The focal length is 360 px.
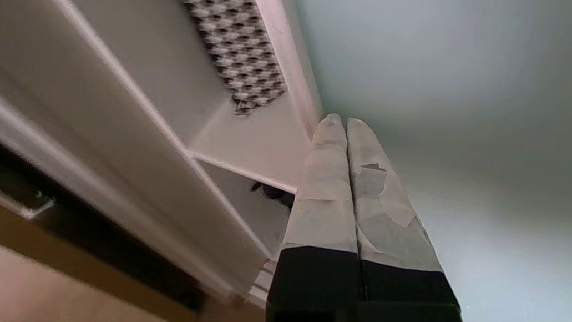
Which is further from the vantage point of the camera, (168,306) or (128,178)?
(168,306)

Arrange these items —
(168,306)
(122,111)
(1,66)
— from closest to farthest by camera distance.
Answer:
(1,66)
(122,111)
(168,306)

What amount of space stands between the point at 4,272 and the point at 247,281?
88.0 centimetres

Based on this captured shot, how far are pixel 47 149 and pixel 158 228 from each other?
0.691 ft

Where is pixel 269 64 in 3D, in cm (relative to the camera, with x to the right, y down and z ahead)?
(-2.3, -13.9, 51.3)

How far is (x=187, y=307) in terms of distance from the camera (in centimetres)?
91.6

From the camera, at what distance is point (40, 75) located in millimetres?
393

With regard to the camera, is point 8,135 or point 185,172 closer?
point 8,135

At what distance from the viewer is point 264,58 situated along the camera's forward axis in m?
0.50

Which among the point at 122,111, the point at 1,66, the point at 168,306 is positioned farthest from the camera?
the point at 168,306

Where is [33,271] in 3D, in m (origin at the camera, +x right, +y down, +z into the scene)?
(-0.793, 0.345, 1.178)

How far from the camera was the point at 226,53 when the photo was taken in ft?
1.57

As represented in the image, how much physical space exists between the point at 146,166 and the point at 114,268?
0.26 meters

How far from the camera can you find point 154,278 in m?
0.82

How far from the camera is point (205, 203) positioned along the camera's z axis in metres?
0.67

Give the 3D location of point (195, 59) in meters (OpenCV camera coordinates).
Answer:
(-0.134, -0.151, 0.532)

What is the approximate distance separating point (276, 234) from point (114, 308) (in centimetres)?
52.1

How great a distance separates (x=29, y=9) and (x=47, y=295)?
103.2cm

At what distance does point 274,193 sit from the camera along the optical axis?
70.9 cm

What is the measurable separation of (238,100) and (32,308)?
3.348ft

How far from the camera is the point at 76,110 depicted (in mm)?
435

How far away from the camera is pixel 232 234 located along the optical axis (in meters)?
0.77

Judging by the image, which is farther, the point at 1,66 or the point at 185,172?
the point at 185,172
